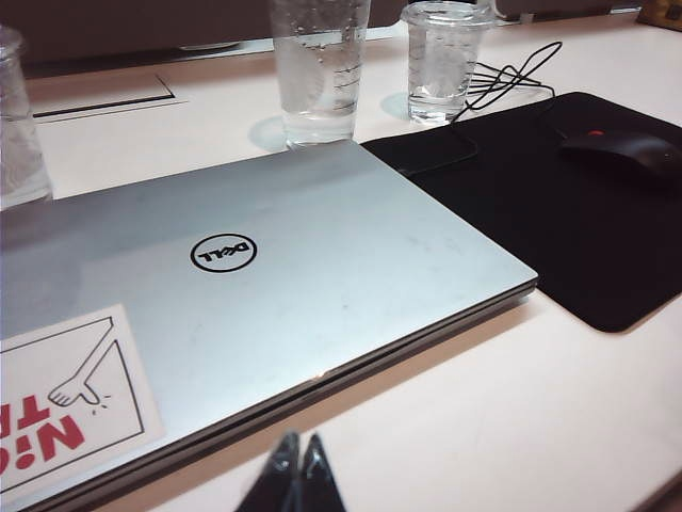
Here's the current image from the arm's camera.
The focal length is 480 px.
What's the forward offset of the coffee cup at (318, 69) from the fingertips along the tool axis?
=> 37.1 cm
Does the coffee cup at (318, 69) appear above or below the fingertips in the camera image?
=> above
